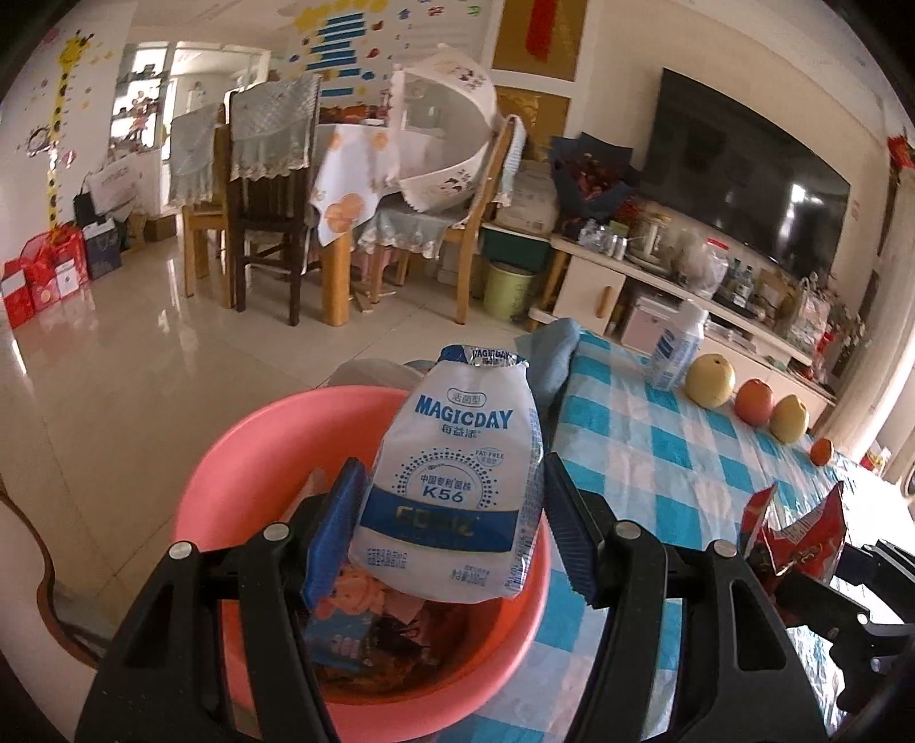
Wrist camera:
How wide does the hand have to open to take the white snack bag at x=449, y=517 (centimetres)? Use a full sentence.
The real-world width of the white snack bag at x=449, y=517 is close to 5.5 cm.
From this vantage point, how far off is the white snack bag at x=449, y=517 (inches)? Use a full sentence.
Looking through the camera, the white snack bag at x=449, y=517 is about 3.9 in away.
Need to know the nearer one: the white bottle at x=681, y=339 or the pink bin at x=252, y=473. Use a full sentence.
When the white bottle at x=681, y=339 and the pink bin at x=252, y=473 are compared by distance to the camera, the closer is the pink bin.
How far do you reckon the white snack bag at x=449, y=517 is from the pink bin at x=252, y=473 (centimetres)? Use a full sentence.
From the white snack bag at x=449, y=517 to the pink bin at x=252, y=473 it is 17.9 cm.
